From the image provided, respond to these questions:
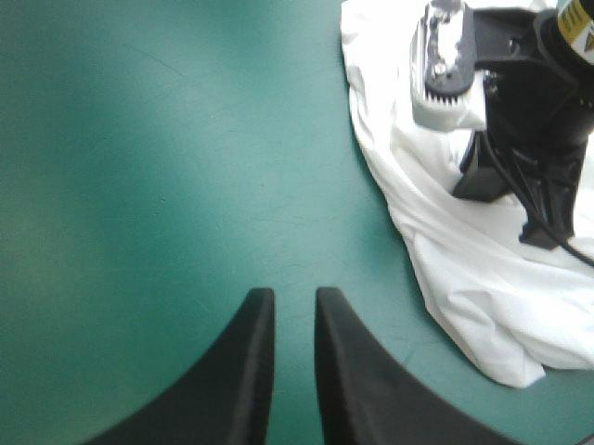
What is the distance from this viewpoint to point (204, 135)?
1.388ft

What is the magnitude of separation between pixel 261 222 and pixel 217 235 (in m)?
0.04

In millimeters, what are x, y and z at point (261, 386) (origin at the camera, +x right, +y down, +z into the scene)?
(-6, 36, 89)

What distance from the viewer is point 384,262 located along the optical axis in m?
0.37

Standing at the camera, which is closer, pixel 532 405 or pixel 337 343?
pixel 337 343

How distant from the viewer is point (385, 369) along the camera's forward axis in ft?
0.26

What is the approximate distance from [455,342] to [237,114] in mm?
268

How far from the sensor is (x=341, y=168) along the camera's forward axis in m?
0.40

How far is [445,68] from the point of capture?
9.37 inches

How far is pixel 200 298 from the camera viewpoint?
0.37 metres

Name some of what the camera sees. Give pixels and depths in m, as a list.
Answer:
- T-shirt (464,279): 0.355 m

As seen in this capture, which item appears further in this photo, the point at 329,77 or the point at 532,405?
the point at 329,77

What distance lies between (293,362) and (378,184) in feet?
0.53

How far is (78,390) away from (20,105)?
27.5cm

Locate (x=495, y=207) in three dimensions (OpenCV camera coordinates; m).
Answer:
(0.165, 0.006, 0.378)

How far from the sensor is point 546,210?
0.949 feet

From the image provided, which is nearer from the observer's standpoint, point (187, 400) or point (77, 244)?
point (187, 400)

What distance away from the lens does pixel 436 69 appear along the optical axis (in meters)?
0.24
